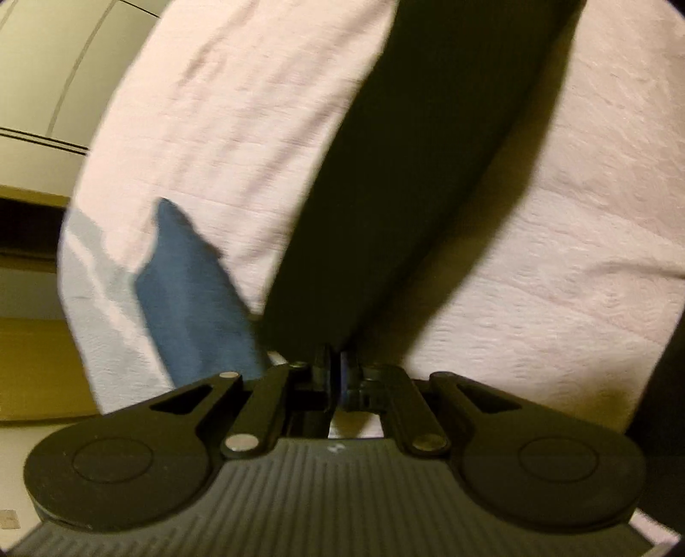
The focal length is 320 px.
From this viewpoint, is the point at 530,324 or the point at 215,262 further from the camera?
the point at 215,262

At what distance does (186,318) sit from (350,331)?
0.197 meters

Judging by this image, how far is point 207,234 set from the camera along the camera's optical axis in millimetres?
309

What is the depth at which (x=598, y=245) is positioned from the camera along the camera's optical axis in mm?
135

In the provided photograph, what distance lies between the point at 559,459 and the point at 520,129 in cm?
17.6

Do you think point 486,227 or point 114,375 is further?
point 114,375

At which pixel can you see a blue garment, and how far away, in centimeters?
[189,300], 29.5 centimeters

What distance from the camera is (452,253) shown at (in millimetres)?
174

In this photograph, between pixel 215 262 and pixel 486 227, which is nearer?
pixel 486 227

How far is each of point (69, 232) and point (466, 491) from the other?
39.05 inches

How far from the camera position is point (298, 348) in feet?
0.662

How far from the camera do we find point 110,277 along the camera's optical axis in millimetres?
438

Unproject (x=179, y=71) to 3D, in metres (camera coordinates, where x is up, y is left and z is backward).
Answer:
(0.349, 0.267, -0.392)

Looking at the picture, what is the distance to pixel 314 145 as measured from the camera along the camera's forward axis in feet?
0.827

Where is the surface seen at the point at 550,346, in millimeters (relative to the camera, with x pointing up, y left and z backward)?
(-37, -117, -145)

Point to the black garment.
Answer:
(411, 180)

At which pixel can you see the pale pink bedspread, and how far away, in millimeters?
(223, 129), 310 millimeters

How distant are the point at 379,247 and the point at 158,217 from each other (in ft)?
1.004

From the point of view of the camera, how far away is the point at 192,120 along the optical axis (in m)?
0.345

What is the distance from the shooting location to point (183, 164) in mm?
342
